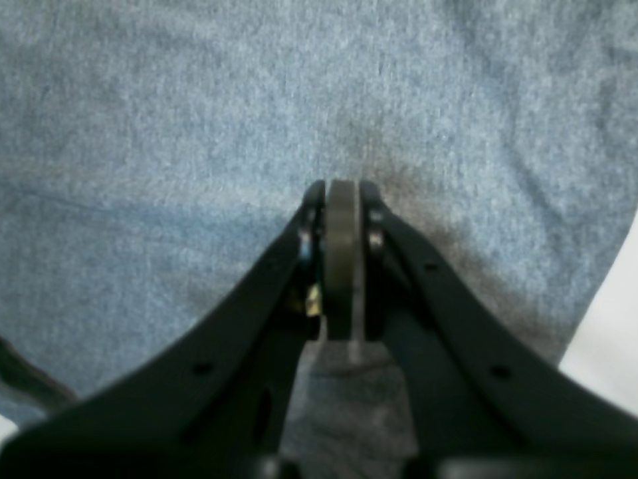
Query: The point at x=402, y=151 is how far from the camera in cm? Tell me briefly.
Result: About 17.9 centimetres from the camera.
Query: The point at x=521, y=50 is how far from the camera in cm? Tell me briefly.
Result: About 16.5 centimetres from the camera.
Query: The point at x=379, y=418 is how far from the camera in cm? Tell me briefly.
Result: About 17.7 centimetres from the camera.
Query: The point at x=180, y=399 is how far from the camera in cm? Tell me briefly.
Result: About 5.3 centimetres from the camera.
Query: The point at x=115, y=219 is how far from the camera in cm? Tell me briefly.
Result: About 21.2 centimetres from the camera.
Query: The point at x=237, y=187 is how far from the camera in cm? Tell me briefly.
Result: About 19.7 centimetres from the camera.
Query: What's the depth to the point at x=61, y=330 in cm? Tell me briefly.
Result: 21.7 centimetres, roughly.
